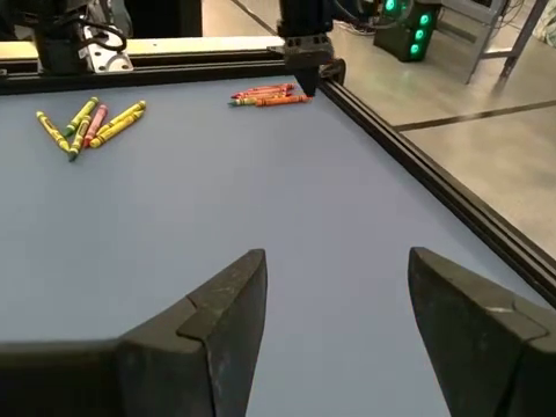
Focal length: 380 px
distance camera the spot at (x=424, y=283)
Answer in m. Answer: Roughly 0.091 m.
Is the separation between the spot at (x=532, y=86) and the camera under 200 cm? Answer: No
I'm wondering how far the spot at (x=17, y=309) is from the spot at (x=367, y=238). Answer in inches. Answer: About 11.7 in, straight-line.
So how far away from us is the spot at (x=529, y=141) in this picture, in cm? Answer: I'd say 241.9 cm.
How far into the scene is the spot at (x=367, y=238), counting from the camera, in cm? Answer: Approximately 37.4 cm.
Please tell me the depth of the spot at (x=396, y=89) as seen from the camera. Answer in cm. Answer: The depth is 282.5 cm.
